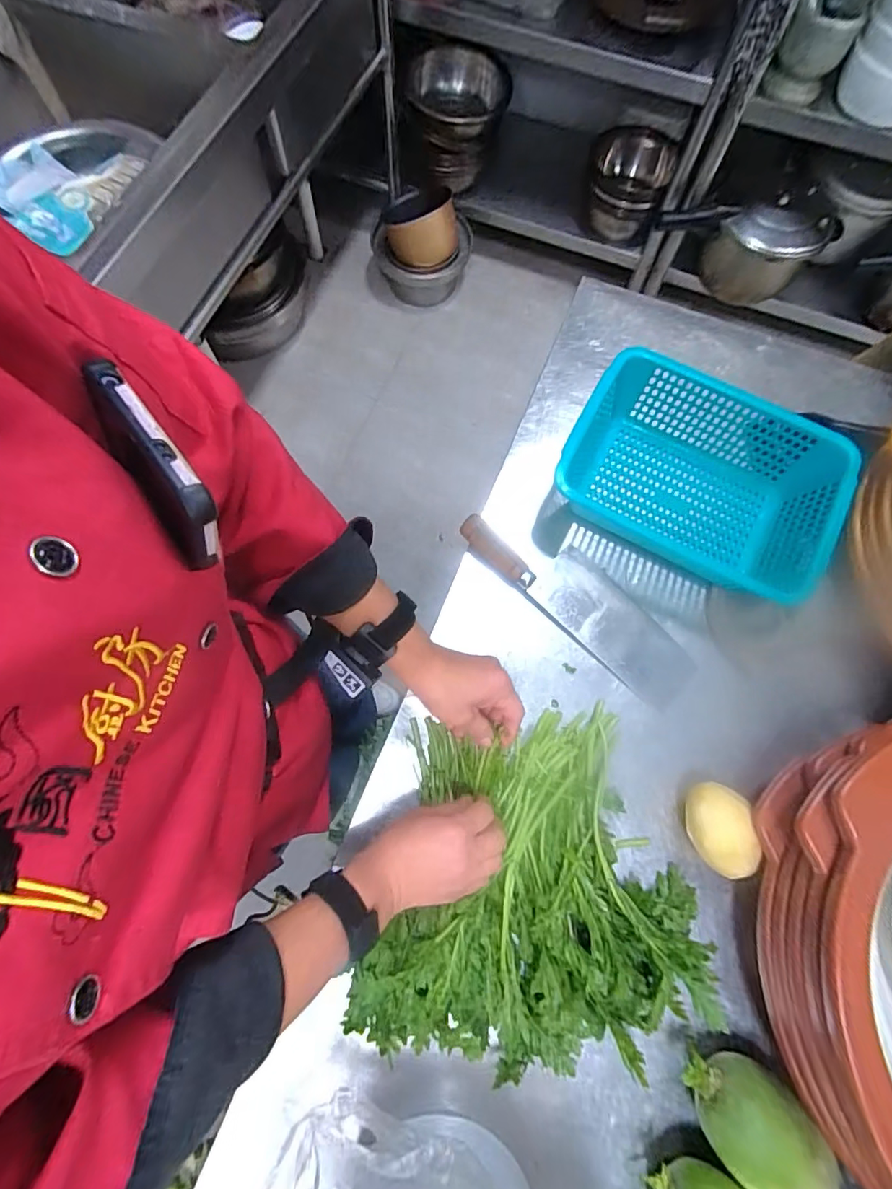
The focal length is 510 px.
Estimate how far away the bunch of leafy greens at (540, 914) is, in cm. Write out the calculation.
Edge pixels: (343, 1013), (724, 1013)
Actual span ≈ 36.4 cm
Span in the image = 724 − 343 = 381 px
Distance = focal length × actual span / span in the image = 510 × 36.4 / 381 = 48.7 cm
